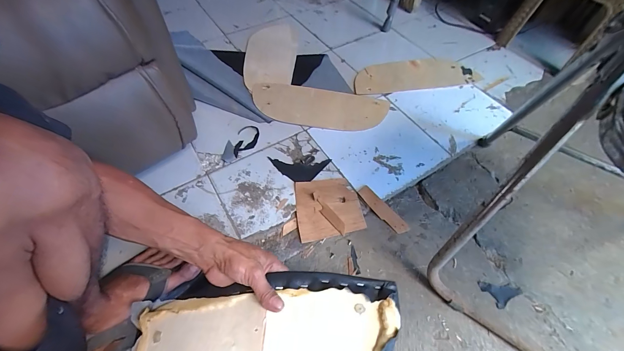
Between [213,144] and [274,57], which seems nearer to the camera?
[213,144]

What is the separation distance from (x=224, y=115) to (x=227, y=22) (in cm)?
54.3

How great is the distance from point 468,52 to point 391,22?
1.050 feet

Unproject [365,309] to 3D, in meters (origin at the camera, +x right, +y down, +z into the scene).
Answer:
(0.076, 0.190, 0.381)

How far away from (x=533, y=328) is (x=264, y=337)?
522 mm

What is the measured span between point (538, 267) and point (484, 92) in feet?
1.874

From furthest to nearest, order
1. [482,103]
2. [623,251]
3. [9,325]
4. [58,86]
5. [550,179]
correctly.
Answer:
[482,103] → [550,179] → [623,251] → [58,86] → [9,325]

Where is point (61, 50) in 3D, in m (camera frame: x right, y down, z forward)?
(-0.350, -0.175, 0.375)

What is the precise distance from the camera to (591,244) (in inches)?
23.73

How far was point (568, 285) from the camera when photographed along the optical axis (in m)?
0.558

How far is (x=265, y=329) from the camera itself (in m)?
0.352

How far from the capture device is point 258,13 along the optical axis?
1.072 metres

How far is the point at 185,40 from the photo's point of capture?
1.006 metres

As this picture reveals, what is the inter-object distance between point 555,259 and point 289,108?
0.739 m

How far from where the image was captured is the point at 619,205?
0.657 m

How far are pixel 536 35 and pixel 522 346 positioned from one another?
1.211 m

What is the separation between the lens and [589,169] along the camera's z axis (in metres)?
0.705

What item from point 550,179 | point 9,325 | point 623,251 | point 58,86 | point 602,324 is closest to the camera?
point 9,325

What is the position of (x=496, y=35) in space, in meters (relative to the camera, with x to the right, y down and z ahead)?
(0.725, -0.549, 1.056)

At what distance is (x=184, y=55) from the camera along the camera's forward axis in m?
0.935

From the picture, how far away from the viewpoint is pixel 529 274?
573 millimetres

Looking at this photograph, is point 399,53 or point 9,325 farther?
point 399,53

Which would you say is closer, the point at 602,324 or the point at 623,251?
the point at 602,324
